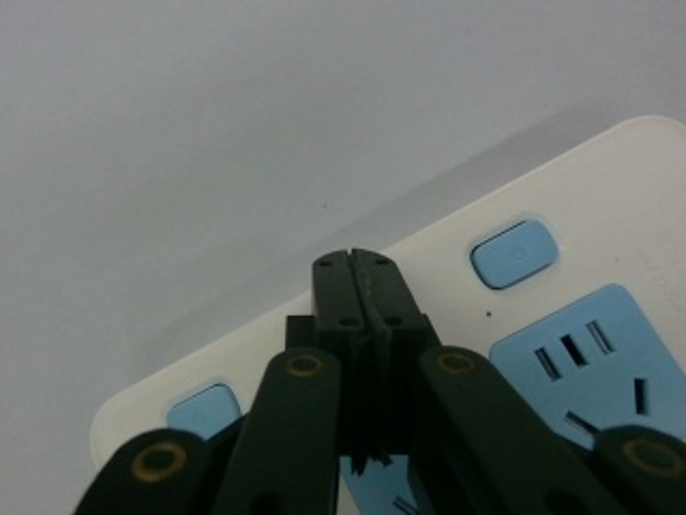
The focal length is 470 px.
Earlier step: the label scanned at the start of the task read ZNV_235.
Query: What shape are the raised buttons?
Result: Rectangular with rounded corners
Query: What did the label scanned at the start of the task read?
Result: The label read ZNV_235.
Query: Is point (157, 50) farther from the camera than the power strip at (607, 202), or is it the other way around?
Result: point (157, 50)
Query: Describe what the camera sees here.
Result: A black gripper with its jaws closed reaches in from the bottom of the view. Beneath it, a white power strip with light blue sockets and buttons lies at an angle on a plain, pale grey surface.
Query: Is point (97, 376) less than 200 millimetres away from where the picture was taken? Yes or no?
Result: yes
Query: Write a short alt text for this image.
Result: Black gripper over a white and blue power strip
